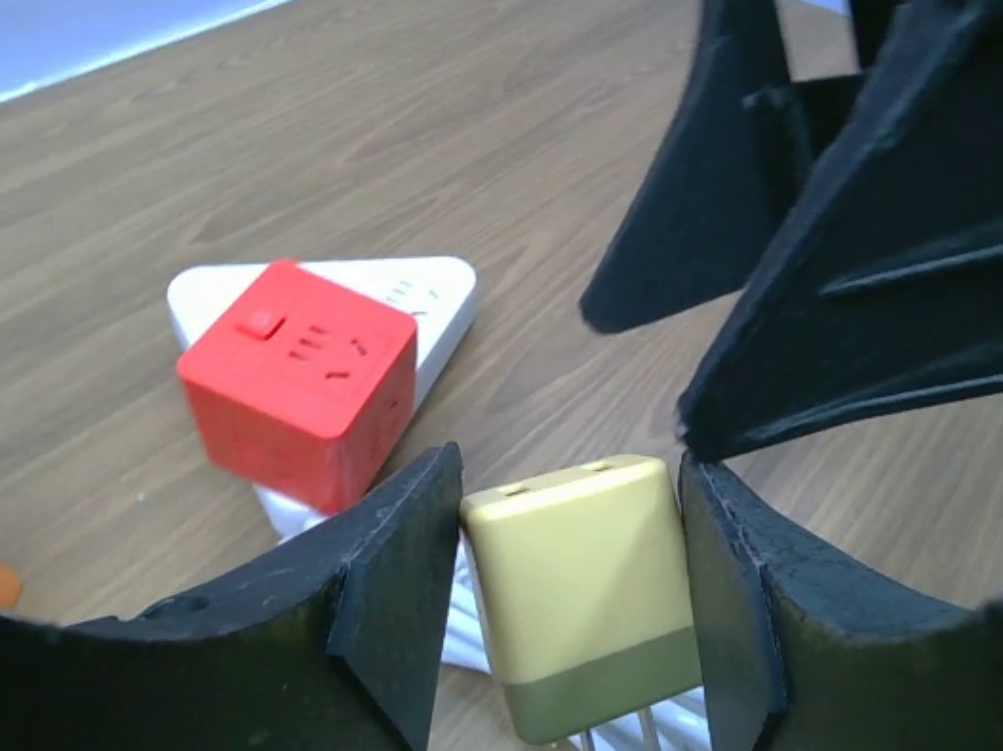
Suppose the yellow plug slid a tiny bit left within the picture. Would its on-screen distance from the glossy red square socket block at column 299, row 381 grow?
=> no
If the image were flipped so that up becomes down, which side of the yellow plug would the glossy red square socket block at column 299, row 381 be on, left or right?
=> left
